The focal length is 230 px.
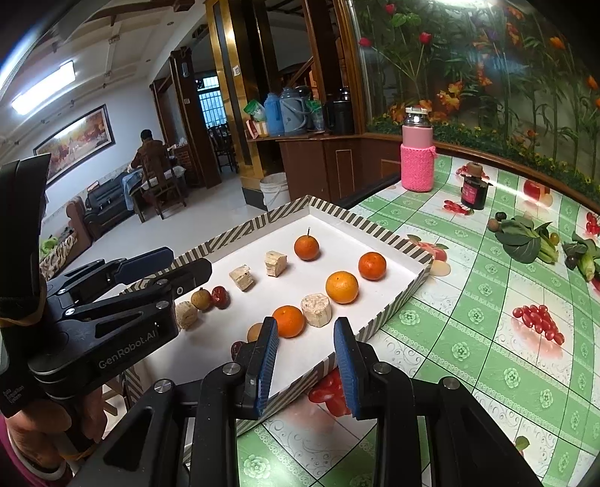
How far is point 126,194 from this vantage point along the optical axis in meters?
2.61

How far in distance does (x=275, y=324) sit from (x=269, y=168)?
6.996 ft

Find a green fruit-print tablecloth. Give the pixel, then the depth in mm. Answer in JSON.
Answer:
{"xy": [468, 337], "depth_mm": 182}

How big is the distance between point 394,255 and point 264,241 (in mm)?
187

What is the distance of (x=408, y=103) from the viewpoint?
0.97 metres

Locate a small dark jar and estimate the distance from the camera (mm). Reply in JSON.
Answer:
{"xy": [474, 189], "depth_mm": 345}

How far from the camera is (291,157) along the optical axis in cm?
154.2

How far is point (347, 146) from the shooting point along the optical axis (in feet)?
4.28

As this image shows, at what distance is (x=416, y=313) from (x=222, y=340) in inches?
8.02

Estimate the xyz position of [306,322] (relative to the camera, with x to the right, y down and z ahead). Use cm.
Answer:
(0.5, 5.6, 22.6)

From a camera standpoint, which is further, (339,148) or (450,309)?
(339,148)

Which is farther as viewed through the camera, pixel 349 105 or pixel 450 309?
pixel 349 105

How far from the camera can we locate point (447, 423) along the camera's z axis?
47 mm

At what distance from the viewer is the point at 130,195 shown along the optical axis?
2546mm

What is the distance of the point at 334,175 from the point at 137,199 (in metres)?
3.02

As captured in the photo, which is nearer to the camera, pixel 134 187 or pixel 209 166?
pixel 134 187

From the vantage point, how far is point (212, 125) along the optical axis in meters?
3.62

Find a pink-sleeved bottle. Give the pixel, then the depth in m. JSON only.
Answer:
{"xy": [417, 155], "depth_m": 0.392}

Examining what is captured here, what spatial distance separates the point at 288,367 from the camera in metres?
0.19

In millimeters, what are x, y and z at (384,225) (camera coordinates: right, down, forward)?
(136, -68, 359)
